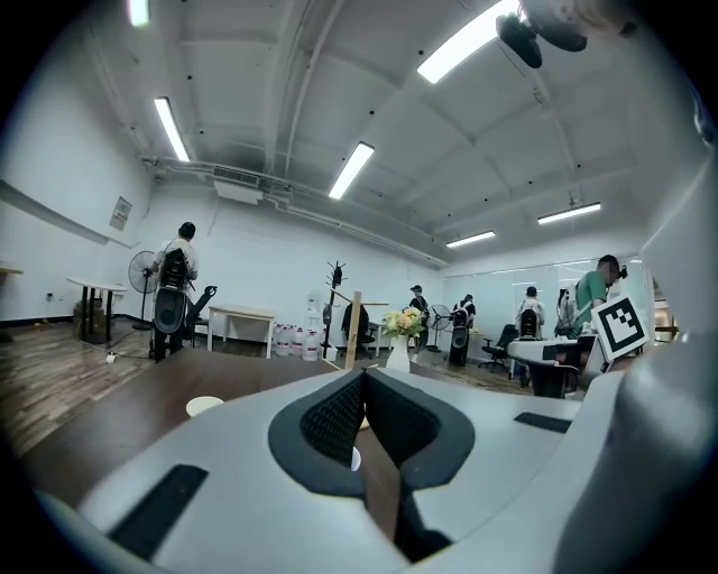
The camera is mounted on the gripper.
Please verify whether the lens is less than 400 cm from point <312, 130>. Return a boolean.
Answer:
True
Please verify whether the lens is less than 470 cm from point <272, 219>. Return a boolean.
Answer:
True
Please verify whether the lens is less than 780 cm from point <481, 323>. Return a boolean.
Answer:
True
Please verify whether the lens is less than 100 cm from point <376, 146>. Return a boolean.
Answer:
False
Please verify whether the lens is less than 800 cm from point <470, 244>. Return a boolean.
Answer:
True
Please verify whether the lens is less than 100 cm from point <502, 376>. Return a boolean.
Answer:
False
